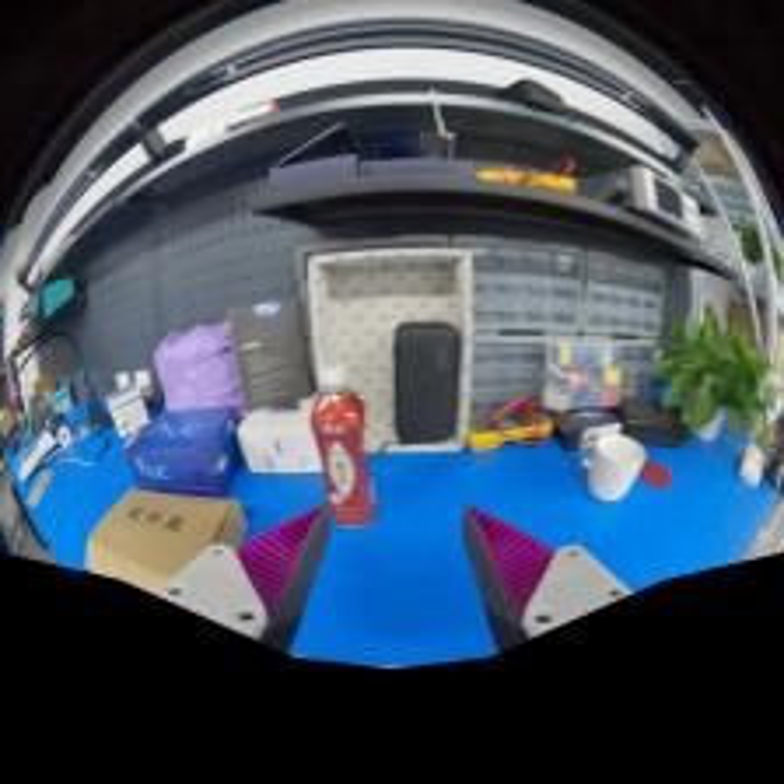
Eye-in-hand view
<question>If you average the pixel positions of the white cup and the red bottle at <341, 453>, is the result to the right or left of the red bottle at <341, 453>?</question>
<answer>right</answer>
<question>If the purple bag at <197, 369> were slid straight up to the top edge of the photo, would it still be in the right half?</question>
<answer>no</answer>
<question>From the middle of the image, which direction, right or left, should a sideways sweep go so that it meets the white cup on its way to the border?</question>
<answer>right</answer>
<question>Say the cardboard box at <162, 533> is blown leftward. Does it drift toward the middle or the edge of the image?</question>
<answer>the edge</answer>
